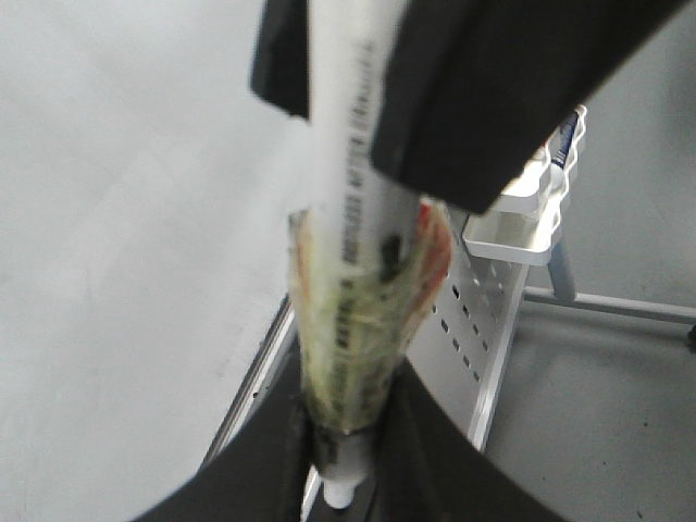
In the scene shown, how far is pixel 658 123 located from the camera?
1.32 metres

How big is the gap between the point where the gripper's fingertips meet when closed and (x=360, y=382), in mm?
32

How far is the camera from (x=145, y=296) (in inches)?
8.98

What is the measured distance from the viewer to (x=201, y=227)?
250mm

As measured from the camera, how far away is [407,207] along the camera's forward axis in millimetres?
67

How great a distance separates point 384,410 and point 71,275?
0.506 feet

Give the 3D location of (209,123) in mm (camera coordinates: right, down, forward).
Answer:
(-65, -54, 250)

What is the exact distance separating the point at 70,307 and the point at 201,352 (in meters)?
0.07

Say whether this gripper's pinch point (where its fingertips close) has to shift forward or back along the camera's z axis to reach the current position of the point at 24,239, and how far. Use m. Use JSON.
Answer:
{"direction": "forward", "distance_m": 0.070}

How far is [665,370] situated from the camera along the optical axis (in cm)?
100.1

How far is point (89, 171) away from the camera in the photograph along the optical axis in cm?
20.4

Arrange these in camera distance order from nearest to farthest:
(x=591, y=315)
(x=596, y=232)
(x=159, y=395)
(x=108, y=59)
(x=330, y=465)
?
(x=330, y=465), (x=108, y=59), (x=159, y=395), (x=591, y=315), (x=596, y=232)

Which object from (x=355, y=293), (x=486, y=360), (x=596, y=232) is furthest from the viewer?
(x=596, y=232)

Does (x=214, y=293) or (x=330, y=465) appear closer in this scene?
(x=330, y=465)

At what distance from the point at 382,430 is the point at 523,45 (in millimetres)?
70

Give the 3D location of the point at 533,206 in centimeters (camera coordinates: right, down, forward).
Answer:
(16.1, -2.9, 46.9)

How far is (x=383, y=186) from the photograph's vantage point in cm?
6.4

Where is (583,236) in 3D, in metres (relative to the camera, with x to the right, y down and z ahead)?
(0.534, -0.007, 1.228)

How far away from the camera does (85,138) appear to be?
20.1 cm

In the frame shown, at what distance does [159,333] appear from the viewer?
236mm

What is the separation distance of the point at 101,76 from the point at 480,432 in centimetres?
56.2

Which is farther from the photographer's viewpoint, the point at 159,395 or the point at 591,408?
the point at 591,408

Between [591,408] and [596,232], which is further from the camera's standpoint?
[596,232]

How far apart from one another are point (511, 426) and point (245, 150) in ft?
3.16

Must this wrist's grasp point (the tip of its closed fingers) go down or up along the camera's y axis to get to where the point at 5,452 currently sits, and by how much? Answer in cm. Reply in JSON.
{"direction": "down", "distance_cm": 4.1}

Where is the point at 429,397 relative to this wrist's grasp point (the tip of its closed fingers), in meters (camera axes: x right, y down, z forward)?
(0.014, -0.006, -0.024)

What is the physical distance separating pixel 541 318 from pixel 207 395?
102.1 cm
